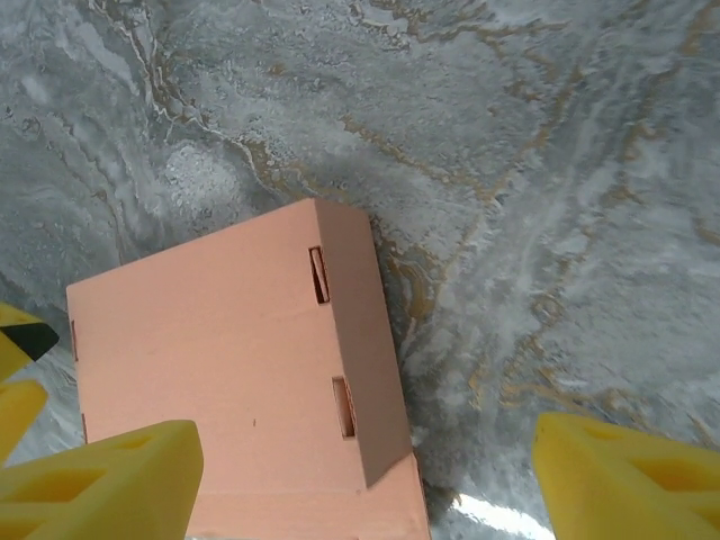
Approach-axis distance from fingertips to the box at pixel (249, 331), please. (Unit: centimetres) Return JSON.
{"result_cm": 6.9}
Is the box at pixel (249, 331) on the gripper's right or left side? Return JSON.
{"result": "left"}
